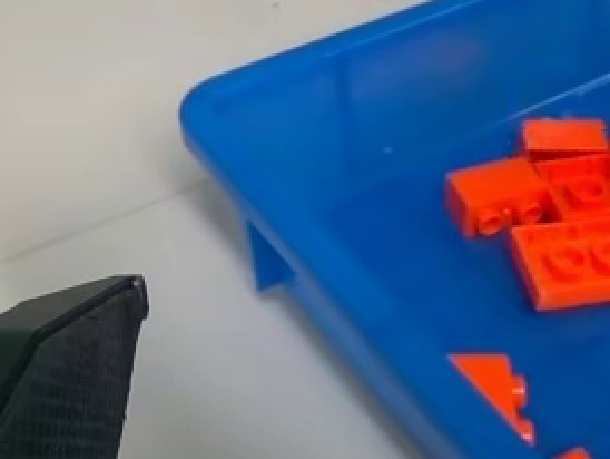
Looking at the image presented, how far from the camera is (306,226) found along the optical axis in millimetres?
227

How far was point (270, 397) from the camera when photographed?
259mm

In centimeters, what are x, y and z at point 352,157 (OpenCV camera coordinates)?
(1.7, -2.5, 31.0)

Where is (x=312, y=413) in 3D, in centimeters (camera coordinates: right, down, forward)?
(0.3, 5.4, 25.4)

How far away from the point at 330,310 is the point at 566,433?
0.260ft

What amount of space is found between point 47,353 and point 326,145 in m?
0.230

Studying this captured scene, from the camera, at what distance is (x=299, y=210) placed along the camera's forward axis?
0.232m

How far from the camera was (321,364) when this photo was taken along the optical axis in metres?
0.265

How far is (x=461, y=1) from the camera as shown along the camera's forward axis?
0.301m

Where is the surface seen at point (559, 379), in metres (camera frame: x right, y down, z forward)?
(0.075, 0.044, 0.250)

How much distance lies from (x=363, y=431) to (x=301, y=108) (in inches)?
4.23

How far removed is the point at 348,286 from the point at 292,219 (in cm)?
2.9

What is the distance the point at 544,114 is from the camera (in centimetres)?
34.0

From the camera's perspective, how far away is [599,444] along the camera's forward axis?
0.233 m

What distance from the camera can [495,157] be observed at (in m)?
0.325

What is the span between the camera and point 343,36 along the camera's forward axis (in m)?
0.289

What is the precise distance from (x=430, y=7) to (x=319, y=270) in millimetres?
126
